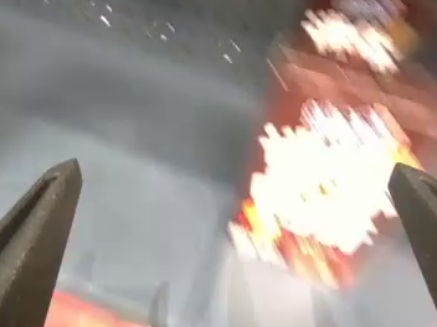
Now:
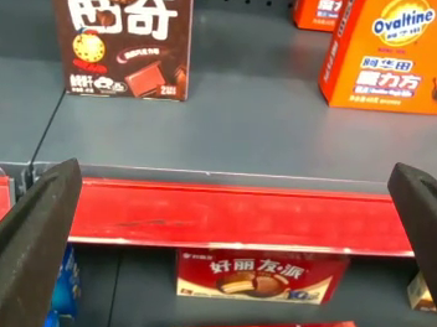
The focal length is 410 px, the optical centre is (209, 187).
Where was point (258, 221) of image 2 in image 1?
out of view
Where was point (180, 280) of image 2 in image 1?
out of view
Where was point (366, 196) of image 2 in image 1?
out of view
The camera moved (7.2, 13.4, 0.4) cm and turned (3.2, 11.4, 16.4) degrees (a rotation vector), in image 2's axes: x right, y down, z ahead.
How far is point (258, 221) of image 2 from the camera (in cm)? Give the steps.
Same point in image 1: out of view, so can't triangulate
Depth ≈ 26.1 cm
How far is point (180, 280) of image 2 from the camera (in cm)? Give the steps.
Same point in image 1: out of view, so can't triangulate
Depth ≈ 63.7 cm
